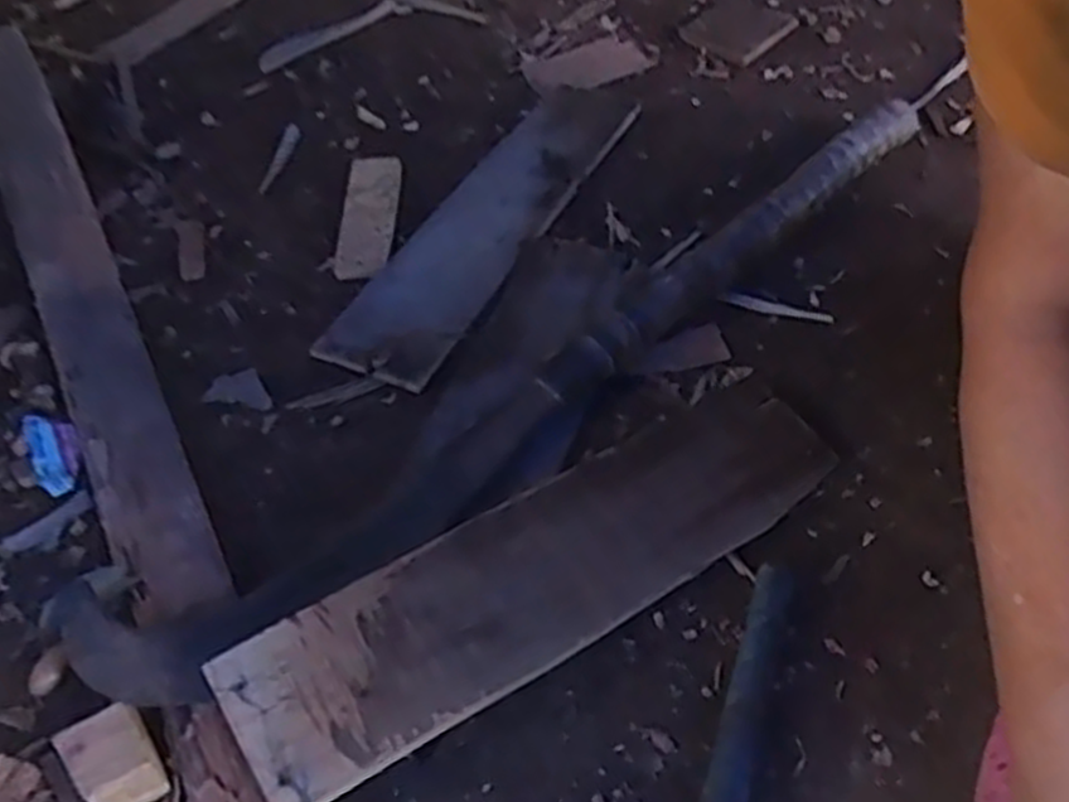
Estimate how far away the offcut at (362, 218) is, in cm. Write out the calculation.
Edge pixels: (381, 157), (355, 280)
True span ~ 9.0 cm
Span in pixels = sqrt((381 - 355)**2 + (280 - 157)**2) = 126 px
Focal length ~ 970 px
Distance from the camera = focal length * true span / span in pixels = 970 * 9.0 / 126 = 69.3 cm
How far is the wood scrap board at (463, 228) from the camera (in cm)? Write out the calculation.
Edge pixels: (614, 91), (361, 373)
True span ~ 27.2 cm
Span in pixels = sqrt((614 - 361)**2 + (373 - 91)**2) = 379 px
Distance from the camera = focal length * true span / span in pixels = 970 * 27.2 / 379 = 69.6 cm
